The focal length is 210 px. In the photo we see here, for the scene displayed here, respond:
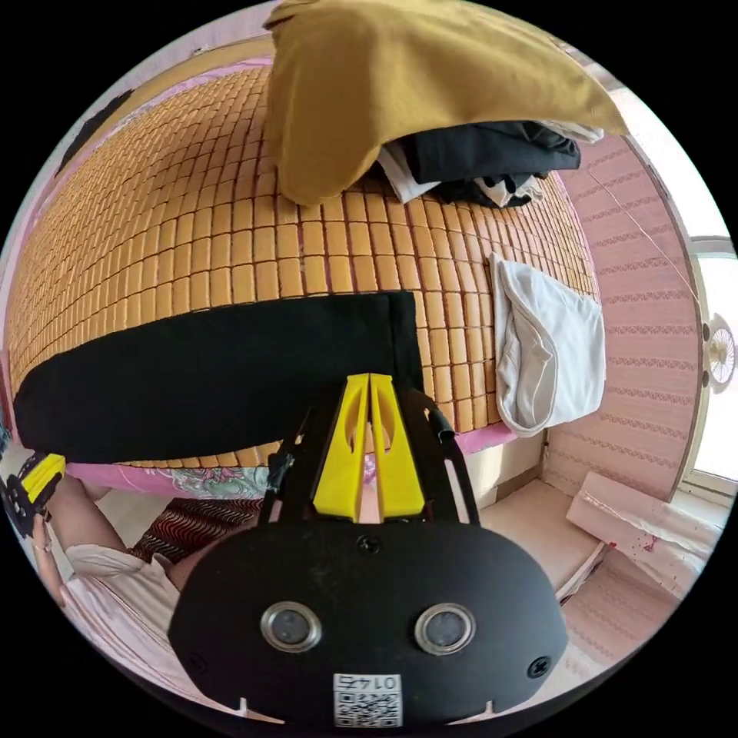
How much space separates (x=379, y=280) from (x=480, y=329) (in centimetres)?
13.7

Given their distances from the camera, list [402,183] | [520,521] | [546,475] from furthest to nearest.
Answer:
[546,475] > [520,521] > [402,183]

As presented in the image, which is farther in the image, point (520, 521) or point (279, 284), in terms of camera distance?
point (520, 521)

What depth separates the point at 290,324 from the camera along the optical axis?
189 mm

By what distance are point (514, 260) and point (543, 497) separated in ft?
4.463

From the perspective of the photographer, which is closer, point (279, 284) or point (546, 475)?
point (279, 284)

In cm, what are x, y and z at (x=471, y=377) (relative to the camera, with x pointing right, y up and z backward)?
(12.2, -0.1, -24.2)

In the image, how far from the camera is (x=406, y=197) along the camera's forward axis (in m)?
0.192

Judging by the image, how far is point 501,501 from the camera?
1009 mm

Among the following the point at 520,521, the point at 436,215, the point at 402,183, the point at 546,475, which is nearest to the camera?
the point at 402,183

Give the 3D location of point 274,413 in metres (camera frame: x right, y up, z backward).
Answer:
(-0.093, -0.036, -0.196)

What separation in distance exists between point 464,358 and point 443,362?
0.096 ft

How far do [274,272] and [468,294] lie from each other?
0.218 metres

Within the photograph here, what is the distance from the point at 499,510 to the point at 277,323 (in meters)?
1.381

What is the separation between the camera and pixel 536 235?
0.870 feet

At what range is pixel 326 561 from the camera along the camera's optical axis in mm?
40

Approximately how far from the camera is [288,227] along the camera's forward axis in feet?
0.598

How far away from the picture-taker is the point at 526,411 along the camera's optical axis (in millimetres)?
233

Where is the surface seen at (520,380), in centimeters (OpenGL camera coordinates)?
(19.5, -0.5, -23.9)

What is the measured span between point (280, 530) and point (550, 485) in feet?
5.272

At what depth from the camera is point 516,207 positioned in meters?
0.253

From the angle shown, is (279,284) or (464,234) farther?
(464,234)

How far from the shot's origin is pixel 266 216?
175 mm
